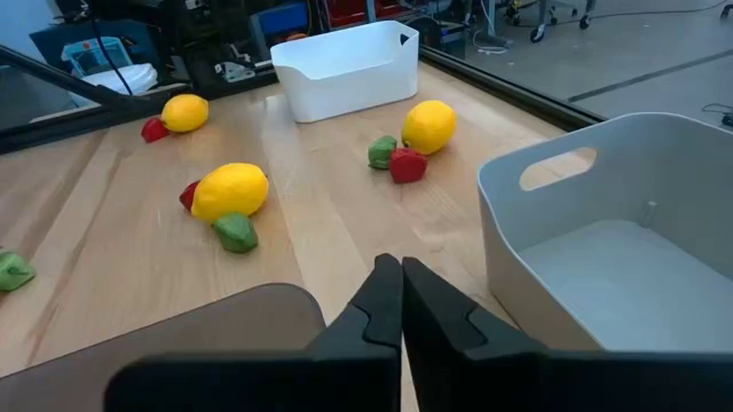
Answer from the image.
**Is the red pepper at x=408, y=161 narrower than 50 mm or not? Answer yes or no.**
yes

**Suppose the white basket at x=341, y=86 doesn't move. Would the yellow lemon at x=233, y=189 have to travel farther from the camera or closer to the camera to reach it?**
farther

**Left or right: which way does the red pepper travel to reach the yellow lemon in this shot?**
left

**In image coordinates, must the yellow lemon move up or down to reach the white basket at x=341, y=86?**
up

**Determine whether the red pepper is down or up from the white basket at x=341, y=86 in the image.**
down

